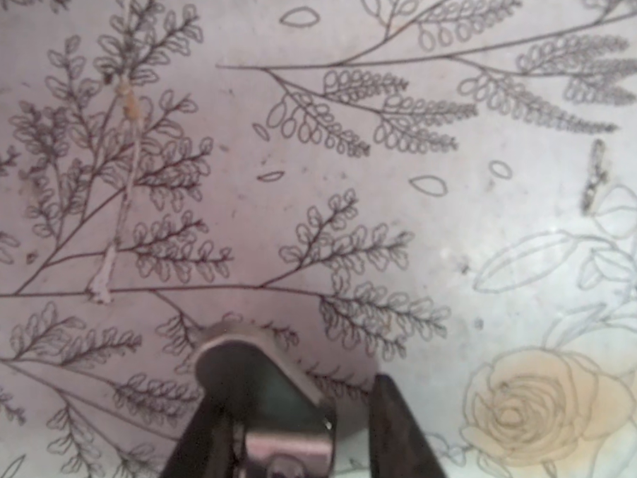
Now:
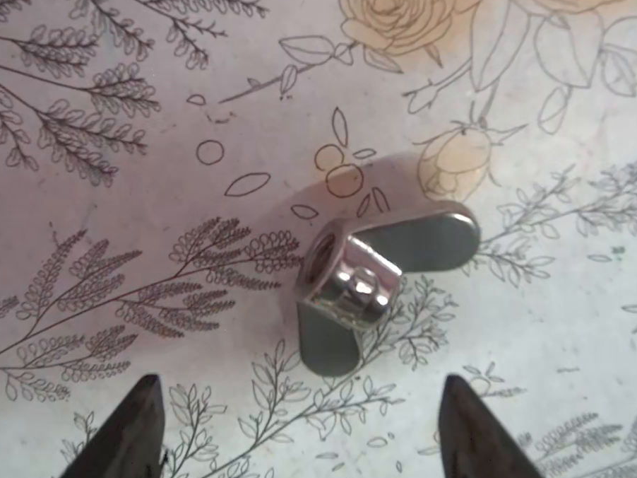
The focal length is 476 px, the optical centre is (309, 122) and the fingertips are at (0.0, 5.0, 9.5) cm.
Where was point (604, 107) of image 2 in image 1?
out of view
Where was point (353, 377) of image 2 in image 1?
out of view
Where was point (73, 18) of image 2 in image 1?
[177, 373]
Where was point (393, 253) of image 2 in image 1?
out of view
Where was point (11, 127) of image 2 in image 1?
[87, 459]
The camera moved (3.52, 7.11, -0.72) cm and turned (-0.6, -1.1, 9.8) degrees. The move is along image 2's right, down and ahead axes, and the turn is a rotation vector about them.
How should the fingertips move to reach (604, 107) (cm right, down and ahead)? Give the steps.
Same point in image 1: out of view, so can't triangulate
Depth by eye ≈ 10.8 cm
Right of the camera = (x - centre x) × depth / focal length = (604 - 309) × 10.8 / 476 = 6.7 cm
Down from the camera = (y - centre y) × depth / focal length = (107 - 122) × 10.8 / 476 = -0.3 cm
Offset = (right, down, depth) - fingertips = (6.7, -0.3, 10.8) - (0.0, 5.0, 9.5) = (6.7, -5.3, 1.3) cm
Between the fingers? no
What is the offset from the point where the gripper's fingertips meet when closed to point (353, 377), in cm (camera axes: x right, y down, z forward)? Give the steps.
Same point in image 1: out of view, so can't triangulate
Depth by eye ≈ 12.2 cm
Right of the camera ≈ 1.1 cm
Down from the camera ≈ 6.1 cm
Offset = (right, down, depth) - fingertips = (1.1, 6.1, 12.2) - (0.0, 5.0, 9.5) = (1.1, 1.1, 2.7) cm
Between the fingers? no
